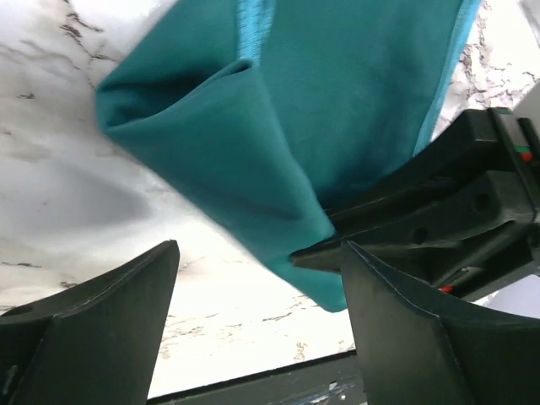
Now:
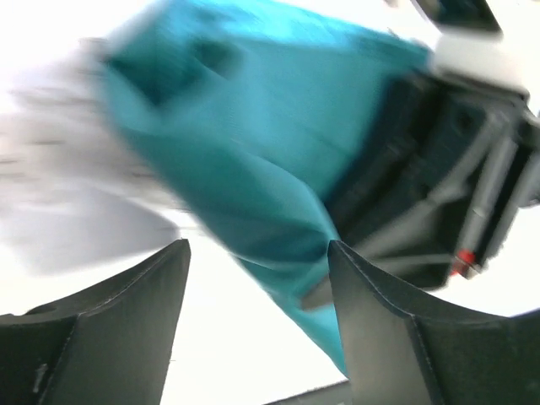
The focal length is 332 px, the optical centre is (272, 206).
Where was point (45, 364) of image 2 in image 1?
on the gripper
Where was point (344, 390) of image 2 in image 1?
[334, 364]
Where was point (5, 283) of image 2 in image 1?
out of view
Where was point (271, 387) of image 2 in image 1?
[259, 357]
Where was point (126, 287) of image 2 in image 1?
on the gripper
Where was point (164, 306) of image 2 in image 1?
on the gripper
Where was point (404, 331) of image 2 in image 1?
on the gripper
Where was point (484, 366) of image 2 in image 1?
on the gripper
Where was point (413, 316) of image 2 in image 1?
on the gripper
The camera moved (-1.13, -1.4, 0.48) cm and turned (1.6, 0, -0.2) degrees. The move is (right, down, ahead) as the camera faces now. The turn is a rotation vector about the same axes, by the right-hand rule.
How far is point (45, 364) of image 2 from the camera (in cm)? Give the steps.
Same point in image 1: it moves with the camera, so can't triangulate
Estimated depth ≈ 5.6 cm
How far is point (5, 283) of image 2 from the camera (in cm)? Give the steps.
Same point in image 1: out of view, so can't triangulate
Estimated depth ≈ 12.1 cm
